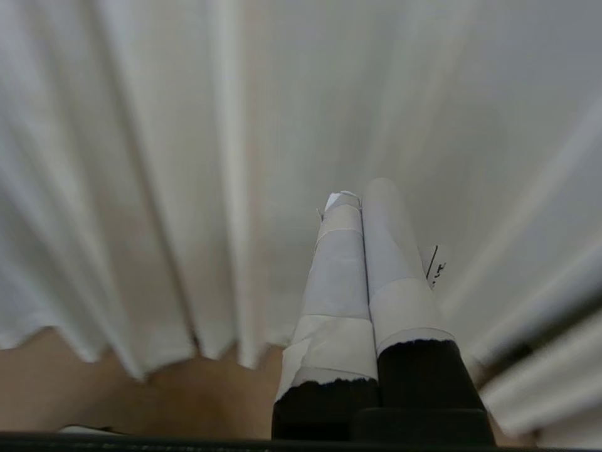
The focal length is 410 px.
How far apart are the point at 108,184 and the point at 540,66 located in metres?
0.557

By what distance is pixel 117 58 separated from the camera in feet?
1.416

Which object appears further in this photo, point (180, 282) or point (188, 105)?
point (180, 282)

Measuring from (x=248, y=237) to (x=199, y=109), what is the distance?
20.6 centimetres

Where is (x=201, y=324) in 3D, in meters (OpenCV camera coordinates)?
(-0.221, 0.221, 0.917)

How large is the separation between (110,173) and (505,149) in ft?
1.722

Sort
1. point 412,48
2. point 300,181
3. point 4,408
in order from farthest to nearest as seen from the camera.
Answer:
point 4,408
point 300,181
point 412,48

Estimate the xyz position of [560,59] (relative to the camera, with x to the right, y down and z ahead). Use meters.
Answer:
(0.276, -0.177, 0.406)

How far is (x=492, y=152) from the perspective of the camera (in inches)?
20.17

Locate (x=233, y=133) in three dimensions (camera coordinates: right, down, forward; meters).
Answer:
(-0.076, -0.106, 0.468)

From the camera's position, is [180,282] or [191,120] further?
[180,282]

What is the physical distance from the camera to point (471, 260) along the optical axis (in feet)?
2.210

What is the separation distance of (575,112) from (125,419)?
1.077 m

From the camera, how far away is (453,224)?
2.046ft

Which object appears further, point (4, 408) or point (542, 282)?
point (4, 408)

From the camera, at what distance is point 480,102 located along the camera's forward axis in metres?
0.462

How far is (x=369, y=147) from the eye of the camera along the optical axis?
53.3 centimetres

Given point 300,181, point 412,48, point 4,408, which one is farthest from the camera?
point 4,408

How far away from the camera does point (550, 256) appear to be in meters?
0.614

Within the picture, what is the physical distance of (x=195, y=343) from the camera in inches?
40.60

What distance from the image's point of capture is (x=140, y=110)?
47.2 centimetres

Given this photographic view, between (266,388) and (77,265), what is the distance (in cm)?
56.7

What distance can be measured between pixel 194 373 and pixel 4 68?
0.807 meters
